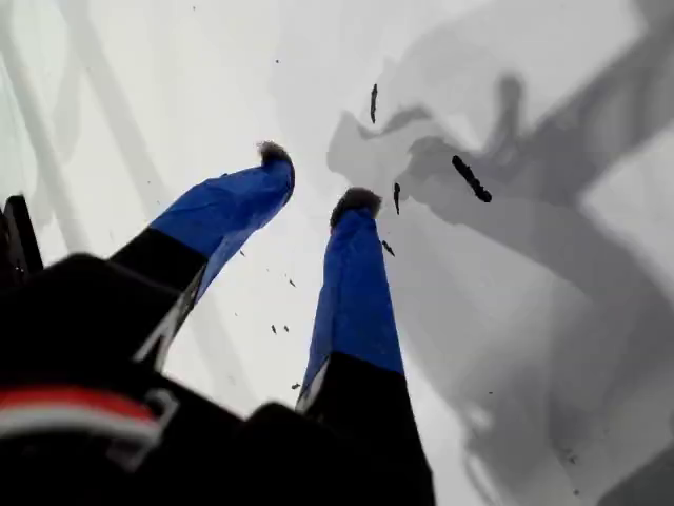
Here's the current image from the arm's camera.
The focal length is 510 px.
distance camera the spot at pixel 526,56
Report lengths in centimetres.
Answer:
I'd say 11.7 centimetres.
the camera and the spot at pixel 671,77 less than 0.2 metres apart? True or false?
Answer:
true
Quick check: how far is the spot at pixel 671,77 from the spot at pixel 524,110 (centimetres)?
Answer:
roughly 3.0 centimetres
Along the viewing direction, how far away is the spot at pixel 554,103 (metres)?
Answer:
Approximately 0.114 metres.
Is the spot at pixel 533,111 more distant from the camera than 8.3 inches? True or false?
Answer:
false
